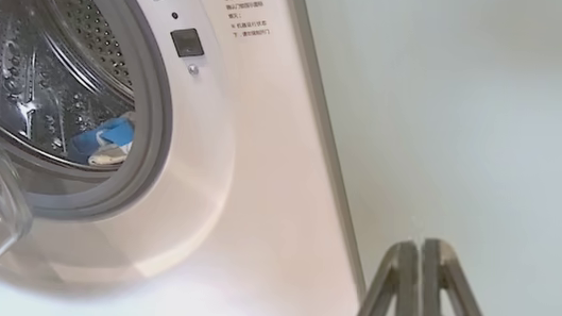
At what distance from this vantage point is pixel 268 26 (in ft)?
1.326

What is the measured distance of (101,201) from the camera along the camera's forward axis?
58.3 cm

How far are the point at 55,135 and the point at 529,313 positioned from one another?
59.6 cm

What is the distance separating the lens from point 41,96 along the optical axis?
2.369 ft

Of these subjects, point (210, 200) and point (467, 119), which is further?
point (210, 200)

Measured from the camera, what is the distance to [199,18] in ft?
1.427

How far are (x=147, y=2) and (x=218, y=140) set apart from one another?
4.83 inches

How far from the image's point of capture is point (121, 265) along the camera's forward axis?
616 mm

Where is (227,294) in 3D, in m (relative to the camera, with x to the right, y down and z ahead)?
(-0.055, 0.144, 0.579)

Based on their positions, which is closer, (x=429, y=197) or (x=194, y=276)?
(x=429, y=197)

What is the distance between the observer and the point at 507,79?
1.199 ft

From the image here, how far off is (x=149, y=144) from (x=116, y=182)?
65 millimetres

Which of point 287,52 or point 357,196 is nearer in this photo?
point 287,52

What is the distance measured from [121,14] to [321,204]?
0.723ft

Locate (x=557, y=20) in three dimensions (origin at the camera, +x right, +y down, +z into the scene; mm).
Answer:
(188, -97, 333)

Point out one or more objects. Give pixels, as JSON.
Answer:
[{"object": "drum", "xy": [11, 53]}]

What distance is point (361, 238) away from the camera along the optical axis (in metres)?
0.489

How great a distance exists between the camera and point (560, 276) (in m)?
0.439
